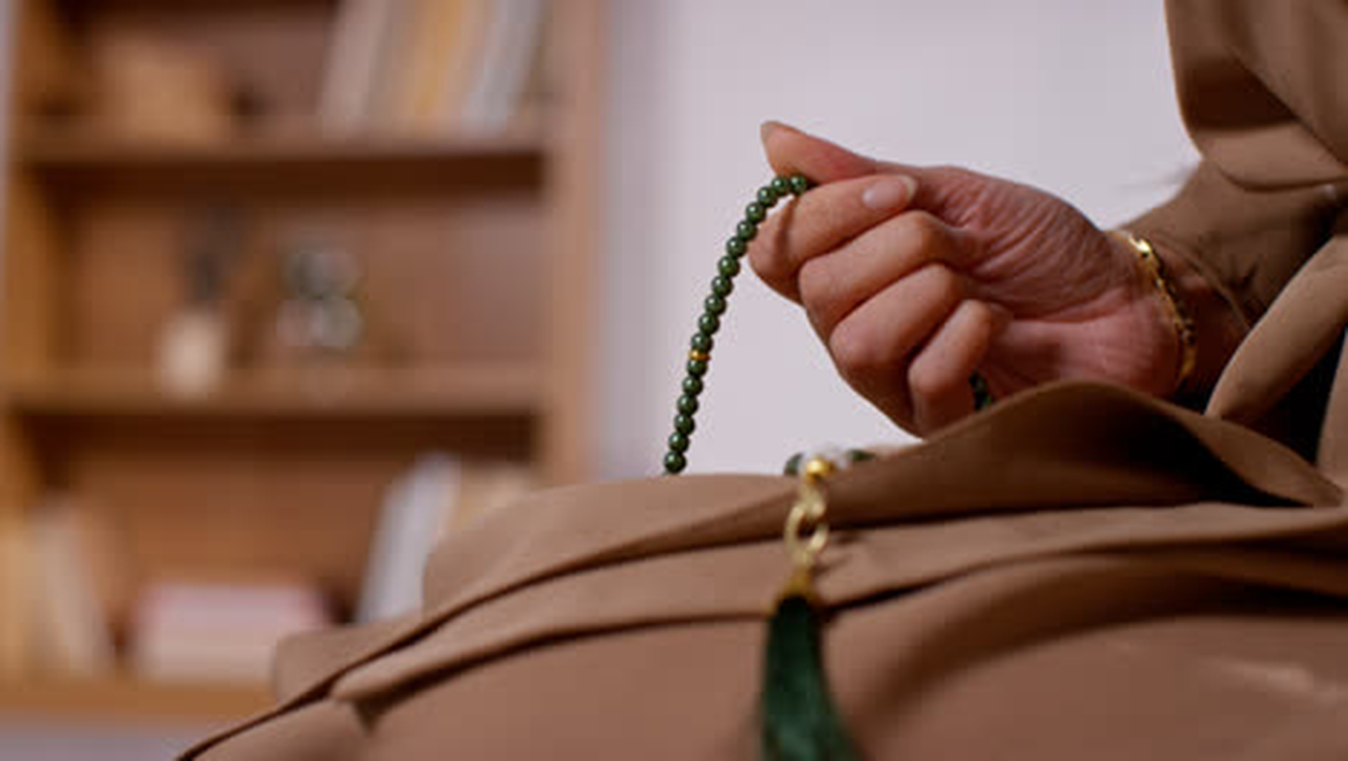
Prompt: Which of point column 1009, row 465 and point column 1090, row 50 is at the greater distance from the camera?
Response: Point column 1090, row 50.

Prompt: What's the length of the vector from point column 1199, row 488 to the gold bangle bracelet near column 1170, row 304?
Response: 11.1 centimeters.

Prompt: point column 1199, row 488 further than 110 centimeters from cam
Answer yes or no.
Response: No.

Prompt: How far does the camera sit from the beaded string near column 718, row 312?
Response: 55.8 centimeters.

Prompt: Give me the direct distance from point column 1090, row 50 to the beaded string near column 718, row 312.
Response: 13.8 centimeters.

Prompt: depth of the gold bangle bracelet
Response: 60.3 centimeters.

